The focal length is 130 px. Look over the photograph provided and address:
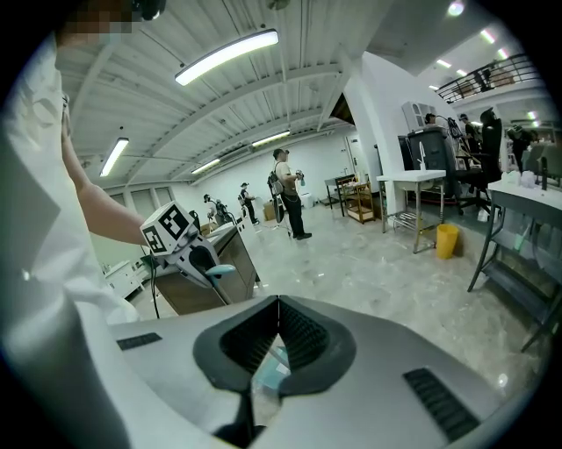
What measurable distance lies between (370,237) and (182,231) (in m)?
2.089

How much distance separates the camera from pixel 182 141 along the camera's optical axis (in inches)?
94.58

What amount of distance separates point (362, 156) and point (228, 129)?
441.4cm

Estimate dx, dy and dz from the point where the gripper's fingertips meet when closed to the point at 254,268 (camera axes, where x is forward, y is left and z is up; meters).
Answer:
(1.415, 0.258, -0.375)

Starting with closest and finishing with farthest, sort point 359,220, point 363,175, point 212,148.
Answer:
point 363,175 < point 359,220 < point 212,148

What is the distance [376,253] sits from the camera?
131.8 centimetres

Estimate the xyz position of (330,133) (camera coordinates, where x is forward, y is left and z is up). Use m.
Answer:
(3.871, -1.891, 3.477)

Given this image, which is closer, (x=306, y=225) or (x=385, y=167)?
(x=385, y=167)

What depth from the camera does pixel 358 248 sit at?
1.535m

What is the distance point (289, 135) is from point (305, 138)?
55.0 centimetres

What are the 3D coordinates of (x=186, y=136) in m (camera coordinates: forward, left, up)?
(2.300, 2.051, 2.191)

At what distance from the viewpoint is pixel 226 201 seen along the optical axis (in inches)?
187.07

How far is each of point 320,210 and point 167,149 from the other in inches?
176.06

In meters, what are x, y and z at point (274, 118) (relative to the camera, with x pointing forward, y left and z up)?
(2.980, 0.065, 3.097)

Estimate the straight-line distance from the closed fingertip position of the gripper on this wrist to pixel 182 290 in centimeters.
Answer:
85.9

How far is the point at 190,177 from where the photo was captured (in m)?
4.273

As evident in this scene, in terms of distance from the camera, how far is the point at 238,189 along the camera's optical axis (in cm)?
465.0

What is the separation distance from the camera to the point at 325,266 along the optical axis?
1471 mm

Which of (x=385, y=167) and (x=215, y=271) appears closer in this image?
(x=215, y=271)

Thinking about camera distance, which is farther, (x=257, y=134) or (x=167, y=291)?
(x=257, y=134)

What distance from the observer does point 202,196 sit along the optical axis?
191.41 inches

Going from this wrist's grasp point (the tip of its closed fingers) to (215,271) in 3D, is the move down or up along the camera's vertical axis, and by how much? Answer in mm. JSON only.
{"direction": "down", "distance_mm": 34}

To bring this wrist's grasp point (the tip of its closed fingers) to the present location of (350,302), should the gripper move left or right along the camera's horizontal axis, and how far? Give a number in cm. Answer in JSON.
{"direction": "right", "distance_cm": 59.2}

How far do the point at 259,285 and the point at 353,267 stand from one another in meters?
1.081

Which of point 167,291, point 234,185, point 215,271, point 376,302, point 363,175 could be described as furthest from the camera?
point 234,185

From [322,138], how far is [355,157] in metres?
1.327

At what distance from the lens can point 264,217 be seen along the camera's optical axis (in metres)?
4.850
